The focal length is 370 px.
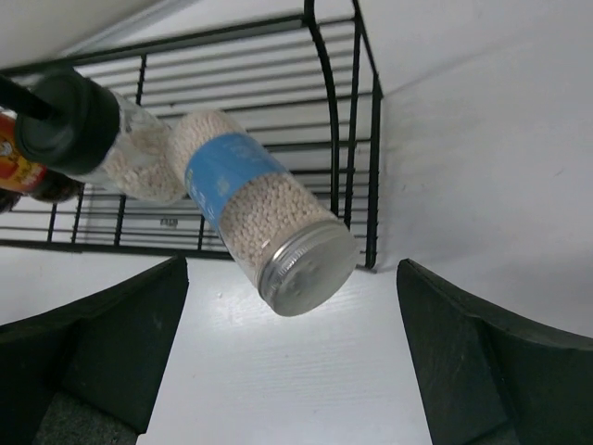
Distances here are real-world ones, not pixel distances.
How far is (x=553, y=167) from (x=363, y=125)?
0.19 meters

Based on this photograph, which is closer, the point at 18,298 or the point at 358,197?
the point at 358,197

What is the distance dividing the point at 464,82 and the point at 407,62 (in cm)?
6.7

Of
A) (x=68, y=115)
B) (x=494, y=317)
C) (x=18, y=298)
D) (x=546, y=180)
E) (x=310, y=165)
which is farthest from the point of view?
(x=18, y=298)

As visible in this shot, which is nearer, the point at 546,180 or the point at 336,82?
the point at 546,180

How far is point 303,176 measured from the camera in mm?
423

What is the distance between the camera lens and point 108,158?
0.746 feet

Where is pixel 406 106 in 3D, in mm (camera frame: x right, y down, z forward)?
(112, -125, 398)

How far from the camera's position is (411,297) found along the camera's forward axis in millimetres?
129

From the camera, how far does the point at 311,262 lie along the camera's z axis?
17.7 centimetres

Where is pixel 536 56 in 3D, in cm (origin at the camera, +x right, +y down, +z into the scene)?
(23.3, -16.5, 36.3)

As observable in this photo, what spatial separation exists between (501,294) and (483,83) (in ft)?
0.70

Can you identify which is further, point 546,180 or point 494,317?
point 546,180

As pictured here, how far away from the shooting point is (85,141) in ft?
0.69

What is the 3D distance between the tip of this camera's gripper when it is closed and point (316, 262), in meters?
0.03

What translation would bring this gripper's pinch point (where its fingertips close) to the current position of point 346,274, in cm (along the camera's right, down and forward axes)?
(3.0, 1.2, 5.9)

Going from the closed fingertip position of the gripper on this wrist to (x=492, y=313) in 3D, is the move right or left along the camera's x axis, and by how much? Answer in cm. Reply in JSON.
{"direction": "right", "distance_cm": 5.2}

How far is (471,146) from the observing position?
369 millimetres

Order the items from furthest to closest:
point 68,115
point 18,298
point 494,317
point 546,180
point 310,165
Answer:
1. point 18,298
2. point 310,165
3. point 546,180
4. point 68,115
5. point 494,317

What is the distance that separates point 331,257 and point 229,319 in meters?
0.28

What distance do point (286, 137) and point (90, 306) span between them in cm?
36.9

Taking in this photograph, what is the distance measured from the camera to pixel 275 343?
1.326ft

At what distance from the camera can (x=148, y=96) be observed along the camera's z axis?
525 mm

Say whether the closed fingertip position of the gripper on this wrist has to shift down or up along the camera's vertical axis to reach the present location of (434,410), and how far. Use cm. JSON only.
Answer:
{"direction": "down", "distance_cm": 3.7}

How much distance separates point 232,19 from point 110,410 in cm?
52.1

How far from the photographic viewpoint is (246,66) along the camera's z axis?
476 mm

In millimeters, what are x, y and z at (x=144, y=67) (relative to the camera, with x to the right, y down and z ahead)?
(-155, -147, 347)
